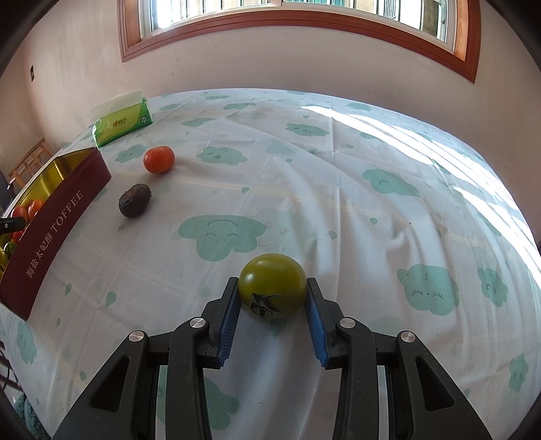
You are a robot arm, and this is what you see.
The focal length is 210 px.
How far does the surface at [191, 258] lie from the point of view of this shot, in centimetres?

14.3 cm.

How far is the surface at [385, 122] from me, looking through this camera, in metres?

0.346 m.

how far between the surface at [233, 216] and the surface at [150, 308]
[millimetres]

97 mm.

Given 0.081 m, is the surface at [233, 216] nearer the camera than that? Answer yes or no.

No.

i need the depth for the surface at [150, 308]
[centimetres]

11.6 cm.

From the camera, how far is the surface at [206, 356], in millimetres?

64 mm.

